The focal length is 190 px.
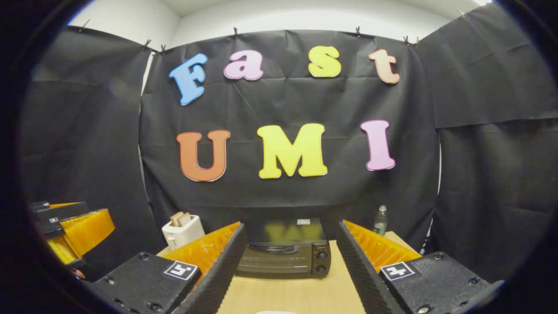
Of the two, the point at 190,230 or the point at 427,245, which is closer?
the point at 190,230

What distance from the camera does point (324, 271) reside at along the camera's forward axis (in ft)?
1.609

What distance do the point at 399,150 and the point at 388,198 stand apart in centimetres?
31.1

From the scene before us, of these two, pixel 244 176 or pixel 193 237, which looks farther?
pixel 244 176

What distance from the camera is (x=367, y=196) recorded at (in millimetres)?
878

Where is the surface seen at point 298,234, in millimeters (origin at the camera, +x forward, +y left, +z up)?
(572, -61, -299)

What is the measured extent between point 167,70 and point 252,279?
130.5cm

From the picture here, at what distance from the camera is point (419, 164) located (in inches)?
33.48

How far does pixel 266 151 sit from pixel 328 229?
575mm

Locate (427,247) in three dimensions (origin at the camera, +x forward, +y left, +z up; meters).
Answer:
(0.769, -0.965, -0.698)

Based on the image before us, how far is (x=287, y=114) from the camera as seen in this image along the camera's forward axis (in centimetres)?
94.1

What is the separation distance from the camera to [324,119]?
0.934m

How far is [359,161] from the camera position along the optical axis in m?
0.891

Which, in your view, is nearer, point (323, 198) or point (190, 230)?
point (190, 230)

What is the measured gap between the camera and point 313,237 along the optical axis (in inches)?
21.49

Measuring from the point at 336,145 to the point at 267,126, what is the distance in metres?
0.374

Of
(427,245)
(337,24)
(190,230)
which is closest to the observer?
(190,230)

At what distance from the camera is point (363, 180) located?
0.882m

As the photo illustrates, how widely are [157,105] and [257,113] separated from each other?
1.975ft

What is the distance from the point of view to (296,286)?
486 mm

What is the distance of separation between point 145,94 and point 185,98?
0.276m

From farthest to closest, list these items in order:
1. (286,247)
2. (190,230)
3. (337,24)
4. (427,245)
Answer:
1. (337,24)
2. (427,245)
3. (190,230)
4. (286,247)

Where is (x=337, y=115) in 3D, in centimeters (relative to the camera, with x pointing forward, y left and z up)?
(92.7, -30.9, 25.2)
